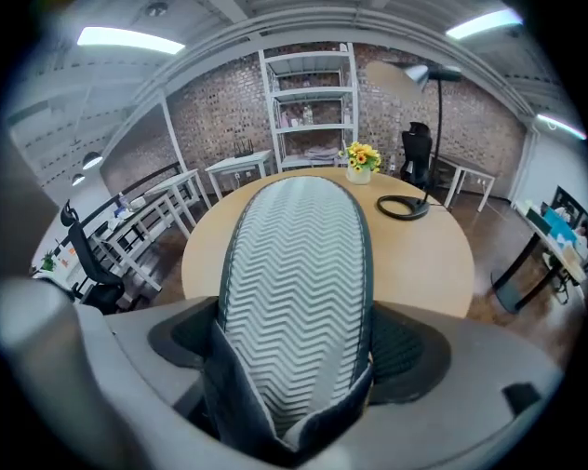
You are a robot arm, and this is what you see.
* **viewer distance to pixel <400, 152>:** 1999 millimetres.
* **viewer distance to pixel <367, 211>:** 454 millimetres.
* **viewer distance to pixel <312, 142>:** 2134 millimetres.
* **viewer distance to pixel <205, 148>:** 2282 millimetres.
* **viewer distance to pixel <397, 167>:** 2186 millimetres.
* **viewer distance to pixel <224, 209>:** 577 millimetres.
